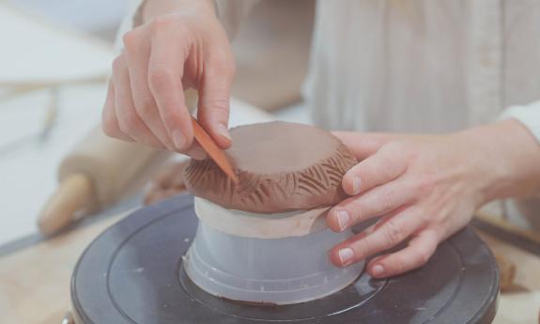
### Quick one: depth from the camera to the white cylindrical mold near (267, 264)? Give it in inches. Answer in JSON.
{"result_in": 28.9}

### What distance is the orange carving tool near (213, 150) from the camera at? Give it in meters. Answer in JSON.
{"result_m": 0.701}

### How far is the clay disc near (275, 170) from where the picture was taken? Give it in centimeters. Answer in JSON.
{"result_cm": 70.6}

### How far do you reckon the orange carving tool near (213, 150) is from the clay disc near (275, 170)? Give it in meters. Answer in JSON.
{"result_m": 0.043}

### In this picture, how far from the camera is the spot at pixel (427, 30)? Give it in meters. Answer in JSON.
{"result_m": 1.047}

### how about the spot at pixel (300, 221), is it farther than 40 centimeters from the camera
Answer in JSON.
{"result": true}

